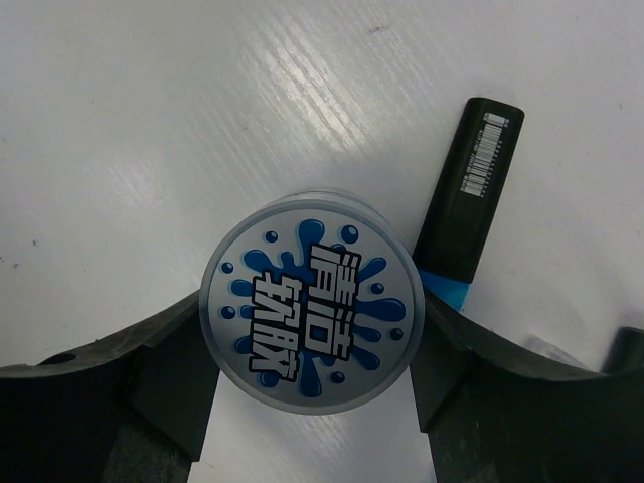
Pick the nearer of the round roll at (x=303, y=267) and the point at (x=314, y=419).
the round roll at (x=303, y=267)
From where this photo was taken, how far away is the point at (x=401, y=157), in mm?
168 millimetres
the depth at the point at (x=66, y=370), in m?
0.064 metres
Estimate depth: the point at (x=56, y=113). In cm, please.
17.0 centimetres
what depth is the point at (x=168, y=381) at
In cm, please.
9.2 centimetres
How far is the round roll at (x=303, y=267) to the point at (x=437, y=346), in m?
0.039 metres
